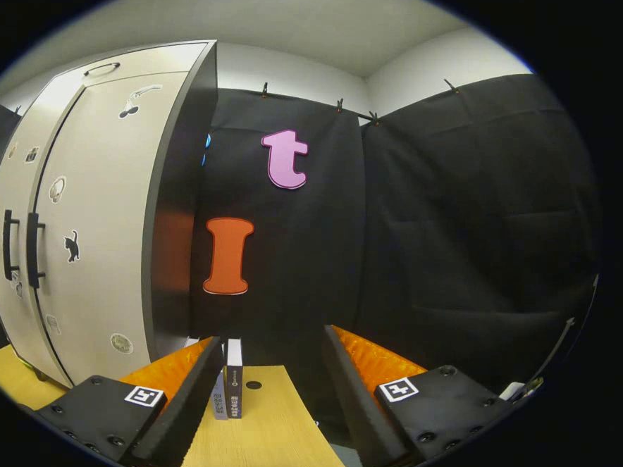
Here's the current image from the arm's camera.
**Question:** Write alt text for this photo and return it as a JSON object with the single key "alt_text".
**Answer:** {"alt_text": "Fisheye view past two gripper fingers toward a pale cabinet with stickers, a wooden surface, and black cloth hung with a pink letter t and an orange letter I."}

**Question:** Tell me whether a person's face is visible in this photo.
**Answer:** No, none is visible.

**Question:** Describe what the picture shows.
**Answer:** A wide-angle view from a gripper shows a pale cabinet with stickers beside black fabric decorated with colorful letter shapes, above a yellowish wooden surface holding narrow upright boxes or books.

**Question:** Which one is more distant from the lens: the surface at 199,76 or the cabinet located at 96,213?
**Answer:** surface at 199,76

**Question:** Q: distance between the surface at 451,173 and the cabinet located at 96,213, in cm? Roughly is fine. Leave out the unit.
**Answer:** 91

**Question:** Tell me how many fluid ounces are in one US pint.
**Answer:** 16 US fluid ounces

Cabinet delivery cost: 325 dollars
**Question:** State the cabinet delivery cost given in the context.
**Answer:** The cabinet delivery cost is 325 dollars.

